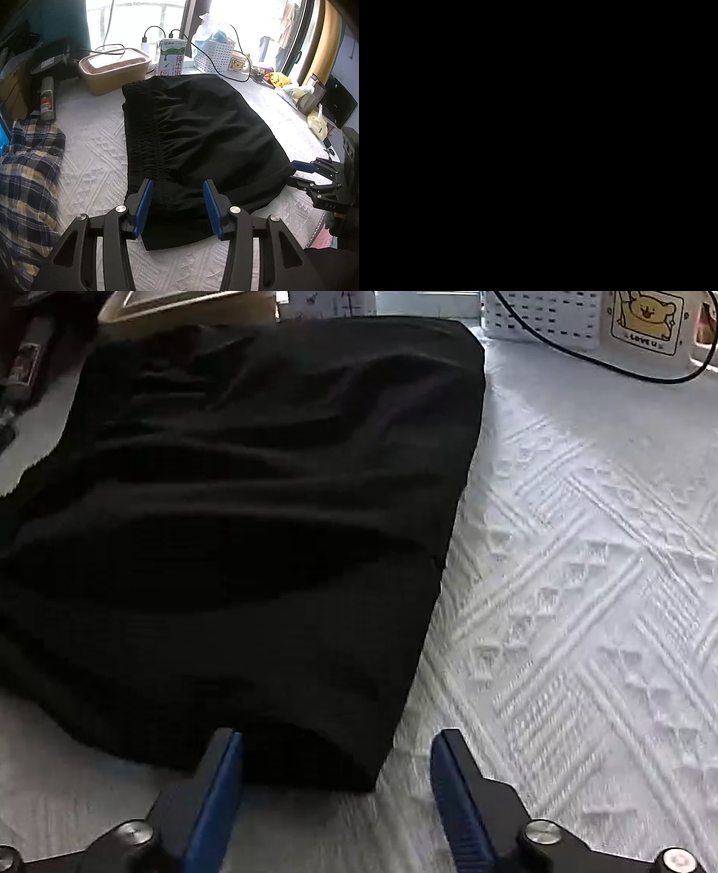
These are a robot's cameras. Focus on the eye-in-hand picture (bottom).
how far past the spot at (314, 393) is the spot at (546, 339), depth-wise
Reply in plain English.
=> 95 millimeters, approximately.
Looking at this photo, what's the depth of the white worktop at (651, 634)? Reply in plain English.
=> Around 147 millimeters.
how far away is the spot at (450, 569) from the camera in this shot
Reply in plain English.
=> 175 millimeters from the camera.
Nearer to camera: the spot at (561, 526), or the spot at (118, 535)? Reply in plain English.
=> Looks like the spot at (118, 535).
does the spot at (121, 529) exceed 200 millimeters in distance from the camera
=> no
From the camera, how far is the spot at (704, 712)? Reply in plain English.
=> The depth is 124 millimeters.
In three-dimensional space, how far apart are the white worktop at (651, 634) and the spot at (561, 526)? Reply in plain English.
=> Approximately 61 millimeters.
